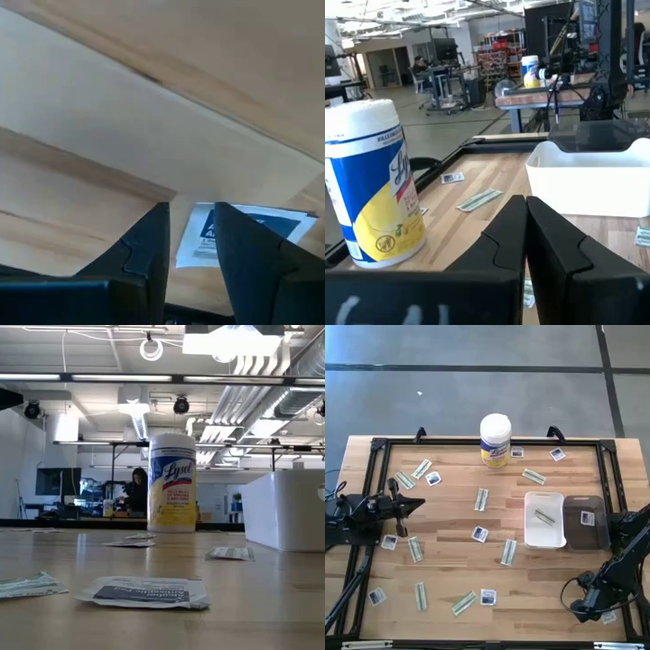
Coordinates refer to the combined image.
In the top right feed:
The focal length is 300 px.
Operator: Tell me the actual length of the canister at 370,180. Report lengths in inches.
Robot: 8.1 in
